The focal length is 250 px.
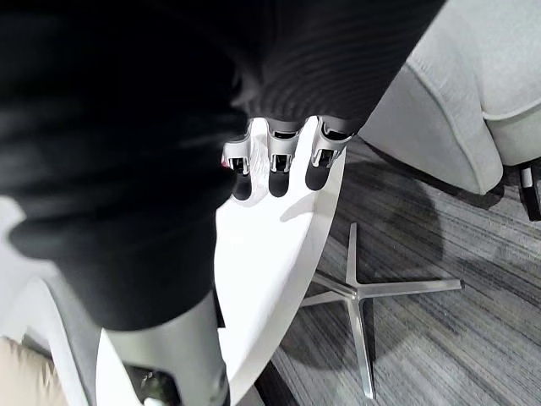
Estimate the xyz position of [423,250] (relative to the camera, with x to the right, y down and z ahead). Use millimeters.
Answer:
(402, 96, 641)

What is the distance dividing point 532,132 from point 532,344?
0.380m

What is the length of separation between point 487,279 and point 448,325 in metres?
0.124

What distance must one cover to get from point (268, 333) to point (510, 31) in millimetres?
418

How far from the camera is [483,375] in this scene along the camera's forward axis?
0.471 m

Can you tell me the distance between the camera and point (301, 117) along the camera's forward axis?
0.241 ft

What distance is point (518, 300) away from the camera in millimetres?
473

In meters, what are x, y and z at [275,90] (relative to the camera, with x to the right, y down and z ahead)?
(0.003, -0.029, 0.060)

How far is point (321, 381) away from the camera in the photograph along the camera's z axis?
70.6cm

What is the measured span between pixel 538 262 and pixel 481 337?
0.178m

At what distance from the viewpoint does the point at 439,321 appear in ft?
1.829

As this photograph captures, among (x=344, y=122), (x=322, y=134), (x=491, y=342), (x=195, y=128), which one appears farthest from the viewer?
(x=491, y=342)

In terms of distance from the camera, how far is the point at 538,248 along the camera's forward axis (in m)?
0.478

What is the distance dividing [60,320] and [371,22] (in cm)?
79.3

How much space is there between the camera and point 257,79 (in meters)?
0.054

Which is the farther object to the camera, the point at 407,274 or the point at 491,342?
the point at 407,274

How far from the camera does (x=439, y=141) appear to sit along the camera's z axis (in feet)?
1.104

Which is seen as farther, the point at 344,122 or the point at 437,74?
the point at 437,74

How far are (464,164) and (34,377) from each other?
3.658 feet

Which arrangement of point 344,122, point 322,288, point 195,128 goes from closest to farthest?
point 195,128
point 344,122
point 322,288

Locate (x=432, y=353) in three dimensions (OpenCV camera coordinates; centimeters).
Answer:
(36.4, 30.3, 54.5)

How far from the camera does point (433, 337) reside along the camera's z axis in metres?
0.555

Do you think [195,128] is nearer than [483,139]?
Yes
